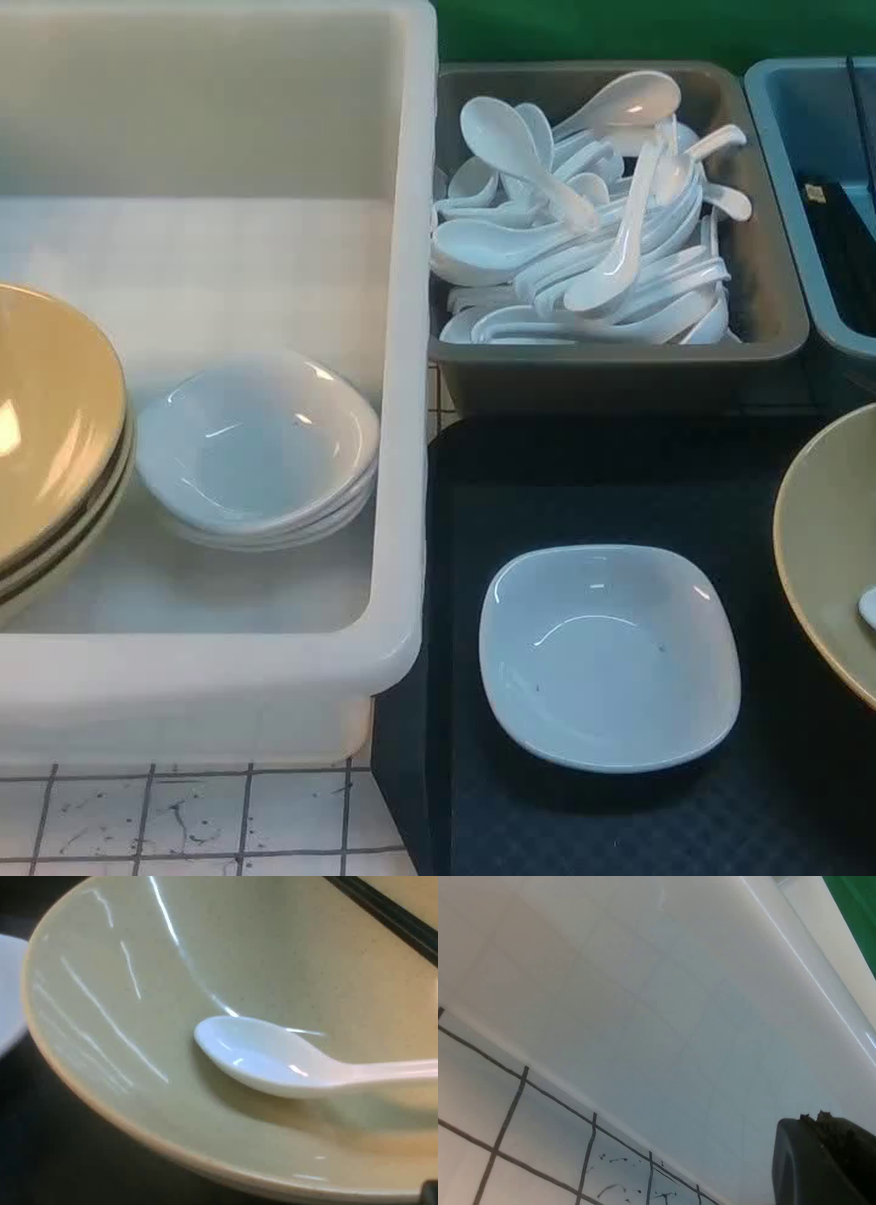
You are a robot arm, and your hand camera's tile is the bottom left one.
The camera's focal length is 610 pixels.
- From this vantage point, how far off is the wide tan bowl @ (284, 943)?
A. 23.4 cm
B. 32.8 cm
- B
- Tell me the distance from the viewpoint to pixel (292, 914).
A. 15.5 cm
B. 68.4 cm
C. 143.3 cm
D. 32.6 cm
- D
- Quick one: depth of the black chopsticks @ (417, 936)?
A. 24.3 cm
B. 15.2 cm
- A
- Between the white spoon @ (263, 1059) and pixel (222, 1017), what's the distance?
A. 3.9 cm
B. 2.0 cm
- A
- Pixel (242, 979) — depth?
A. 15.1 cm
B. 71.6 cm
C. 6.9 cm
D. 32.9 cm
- D
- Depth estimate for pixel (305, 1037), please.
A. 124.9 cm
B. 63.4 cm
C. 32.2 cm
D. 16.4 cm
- C
